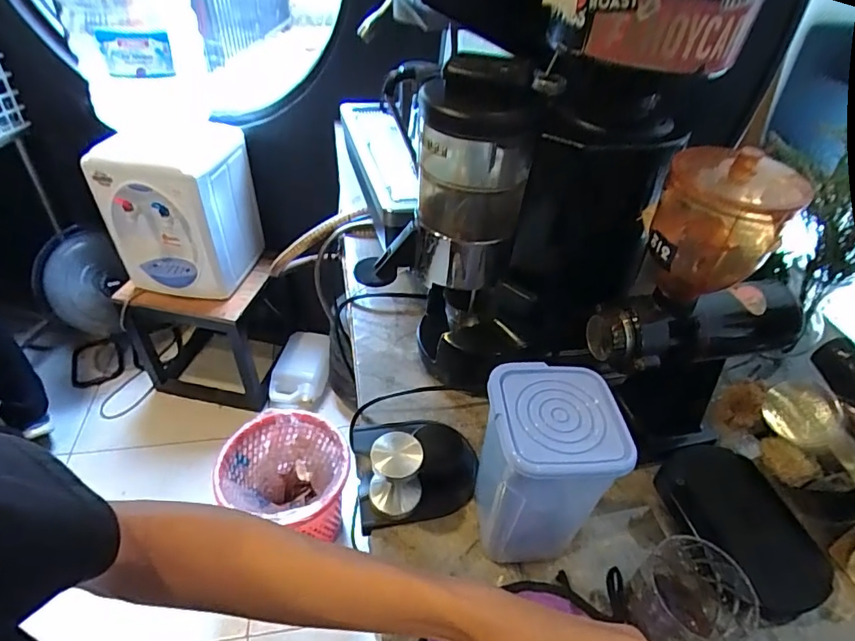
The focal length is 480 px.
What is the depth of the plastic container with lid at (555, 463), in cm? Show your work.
Edges: (542, 362), (542, 560)
Actual span: about 18.9 cm
Apparent span = 560 - 362 = 198 px
Depth = focal length * actual span / apparent span = 480 * 18.9 / 198 = 45.8 cm
